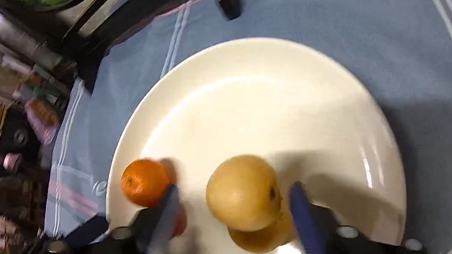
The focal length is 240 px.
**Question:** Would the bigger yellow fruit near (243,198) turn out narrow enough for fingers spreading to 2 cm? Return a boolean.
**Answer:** false

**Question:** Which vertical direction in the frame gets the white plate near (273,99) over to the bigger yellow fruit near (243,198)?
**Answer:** down

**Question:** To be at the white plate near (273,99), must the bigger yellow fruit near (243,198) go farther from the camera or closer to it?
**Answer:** farther

